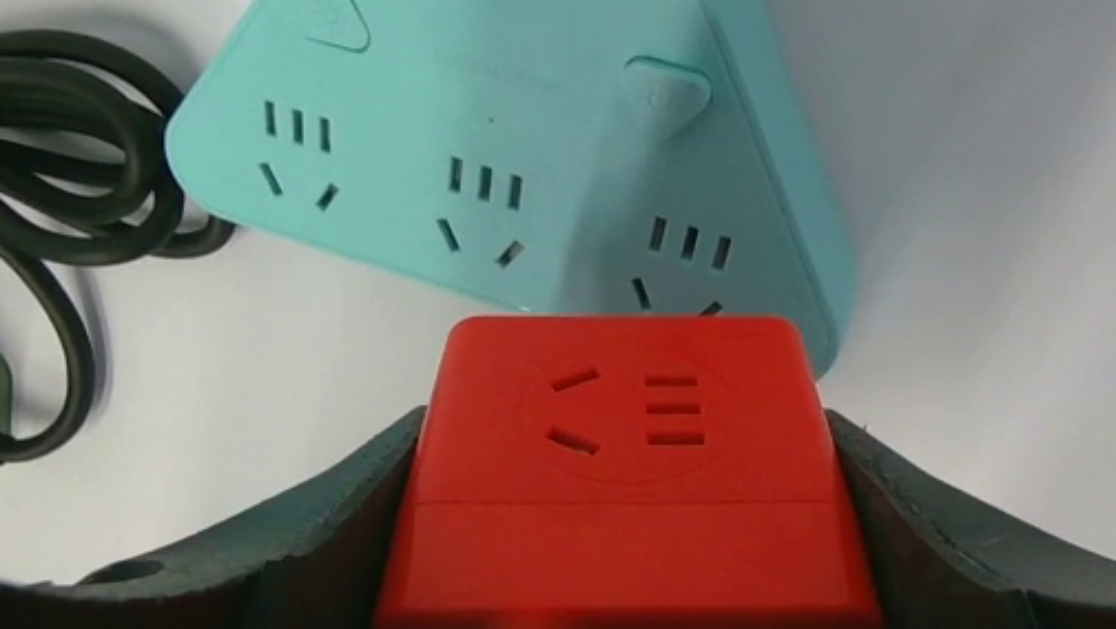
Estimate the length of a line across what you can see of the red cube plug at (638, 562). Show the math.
Real size ≈ 5.5 cm
Opposite edges: (388, 562), (866, 562)
Apparent size = 866 - 388 = 478 px
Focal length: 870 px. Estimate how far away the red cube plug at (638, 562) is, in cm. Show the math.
Distance from the camera = focal length · real size / apparent size = 870 · 5.5 / 478 = 10.0 cm
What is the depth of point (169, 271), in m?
0.244
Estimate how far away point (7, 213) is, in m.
0.225
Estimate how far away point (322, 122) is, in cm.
17.6
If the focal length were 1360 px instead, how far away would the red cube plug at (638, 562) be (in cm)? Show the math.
Distance from the camera = focal length · real size / apparent size = 1360 · 5.5 / 478 = 15.6 cm
